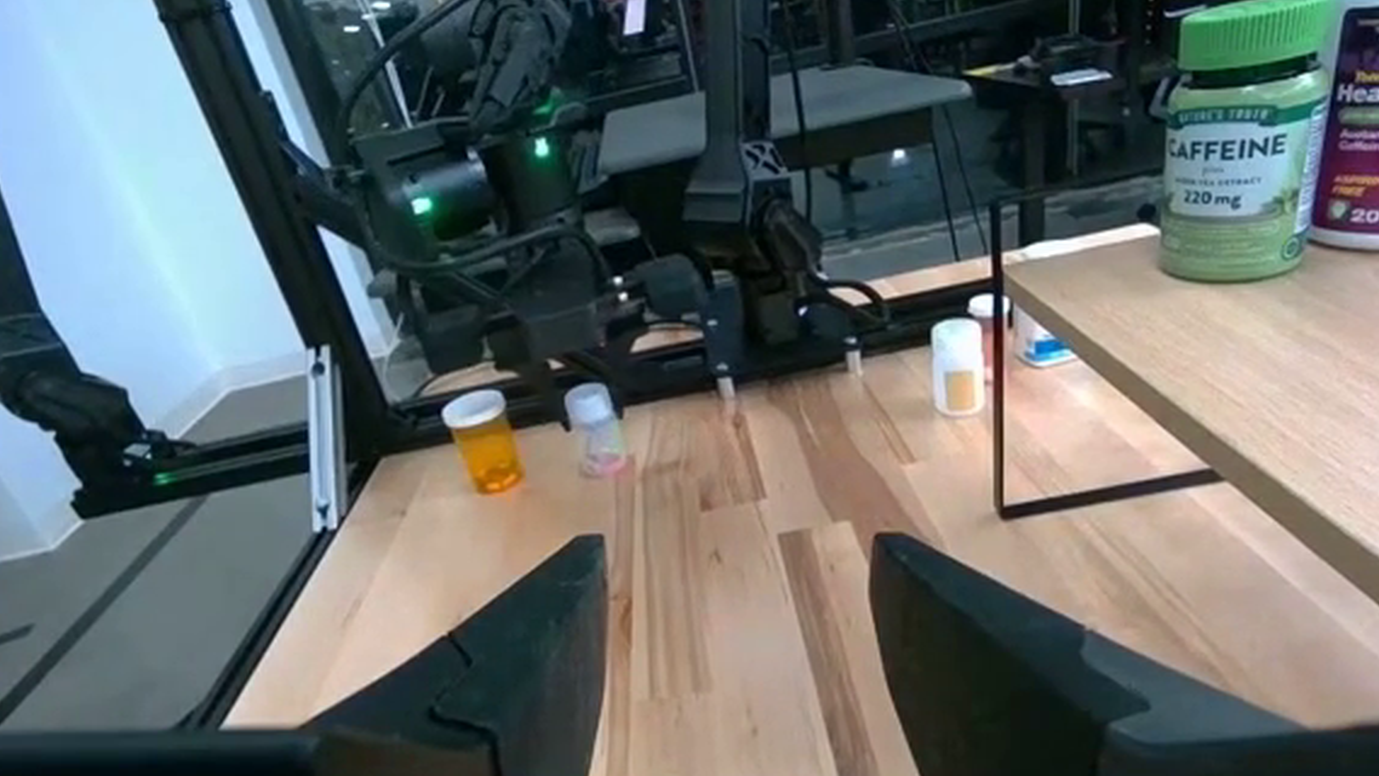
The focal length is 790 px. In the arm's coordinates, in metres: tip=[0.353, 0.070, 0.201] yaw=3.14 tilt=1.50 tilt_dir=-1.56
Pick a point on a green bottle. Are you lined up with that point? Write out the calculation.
Green bottle: at (1251, 98)
Going straight down, the gripper lands: below the picture
Offset right in the picture ≈ 0.204 m
Offset up in the picture ≈ 0.214 m
Picture right, in the arm's axes = (cos(yaw), sin(yaw)) = (cos(3.14), sin(3.14)) = (-1.000, 0.002)
Picture up, in the arm's axes = (-sin(yaw), cos(yaw)) = (-0.002, -1.000)
Move = offset right × picture right + offset up × picture up = 0.204 × (-1.000, 0.002) + 0.214 × (-0.002, -1.000) = (-0.204, -0.214) m
Target = tip + move = (0.353, 0.070) + (-0.204, -0.214) = (0.149, -0.144) m
Distance to move = √((-0.204)² + (-0.214)²) = 0.296 m
Lined up (within 0.02 m)? 0.296 ≥ 0.02, so no
